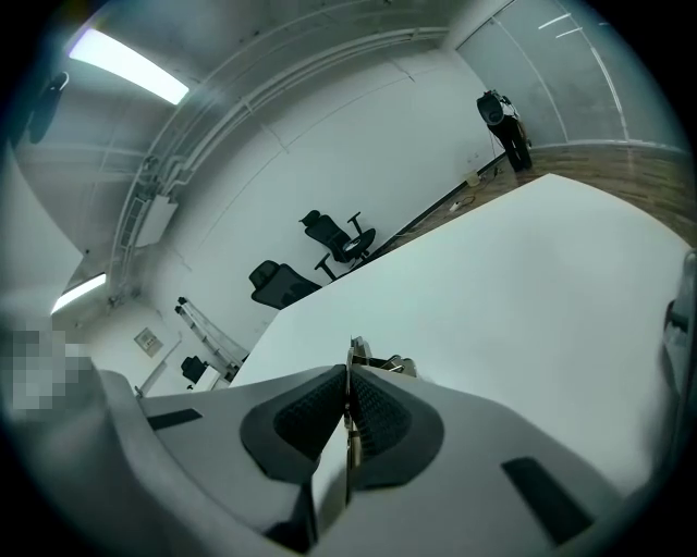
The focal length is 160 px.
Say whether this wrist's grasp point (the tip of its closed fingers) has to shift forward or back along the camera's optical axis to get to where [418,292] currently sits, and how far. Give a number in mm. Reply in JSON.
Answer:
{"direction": "forward", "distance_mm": 141}

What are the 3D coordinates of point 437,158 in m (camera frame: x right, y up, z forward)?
(1.405, 2.018, 2.091)

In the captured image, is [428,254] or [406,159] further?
[406,159]

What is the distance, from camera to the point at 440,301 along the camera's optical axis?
206 millimetres

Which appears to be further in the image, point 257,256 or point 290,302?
point 257,256

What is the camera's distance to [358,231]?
7.401ft

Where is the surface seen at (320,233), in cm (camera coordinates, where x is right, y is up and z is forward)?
(-39.0, 66.1, 211.0)

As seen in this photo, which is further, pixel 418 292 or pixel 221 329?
pixel 221 329

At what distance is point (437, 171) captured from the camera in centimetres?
217.8

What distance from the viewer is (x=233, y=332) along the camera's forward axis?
8.853 feet

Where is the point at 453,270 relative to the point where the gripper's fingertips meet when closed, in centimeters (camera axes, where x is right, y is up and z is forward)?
(16.5, 7.2, 12.0)

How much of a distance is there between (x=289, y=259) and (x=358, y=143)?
2001mm

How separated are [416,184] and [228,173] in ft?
9.307

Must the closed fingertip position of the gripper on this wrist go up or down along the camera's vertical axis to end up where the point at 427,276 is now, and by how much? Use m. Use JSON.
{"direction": "up", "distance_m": 0.063}

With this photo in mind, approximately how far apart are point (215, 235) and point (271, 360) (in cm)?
270.1

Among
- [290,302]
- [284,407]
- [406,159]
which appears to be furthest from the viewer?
[406,159]

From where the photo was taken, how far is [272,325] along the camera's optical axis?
58.4 cm

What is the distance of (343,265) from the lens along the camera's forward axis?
8.282 ft

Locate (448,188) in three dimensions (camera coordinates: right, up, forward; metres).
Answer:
(1.648, 1.591, 2.303)

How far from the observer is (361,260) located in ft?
7.832

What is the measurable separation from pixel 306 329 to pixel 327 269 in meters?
1.166

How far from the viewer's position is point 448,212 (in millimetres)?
2054

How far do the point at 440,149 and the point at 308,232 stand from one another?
251.4 cm

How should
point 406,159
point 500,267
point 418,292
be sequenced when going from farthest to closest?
1. point 406,159
2. point 418,292
3. point 500,267

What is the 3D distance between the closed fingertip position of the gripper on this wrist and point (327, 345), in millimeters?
207

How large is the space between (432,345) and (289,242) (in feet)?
8.050

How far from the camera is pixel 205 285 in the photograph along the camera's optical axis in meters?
2.310
